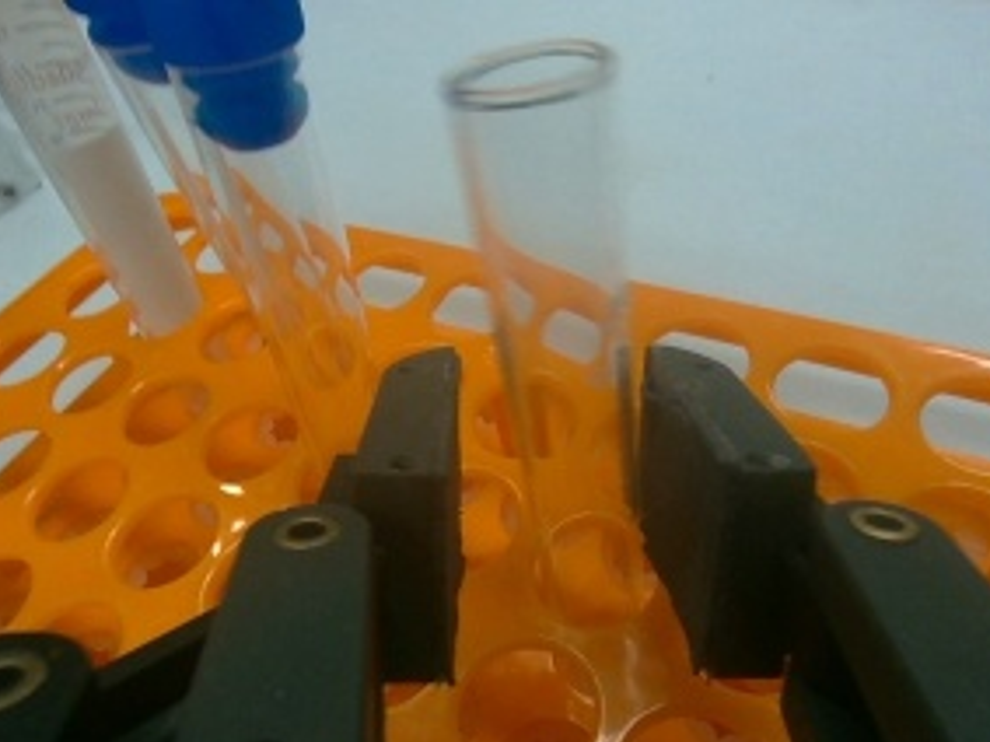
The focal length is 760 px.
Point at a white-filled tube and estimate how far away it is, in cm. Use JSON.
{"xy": [82, 159], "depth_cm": 13.3}
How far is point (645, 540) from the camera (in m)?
0.10
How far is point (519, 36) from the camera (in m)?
0.34
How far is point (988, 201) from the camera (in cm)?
21.6
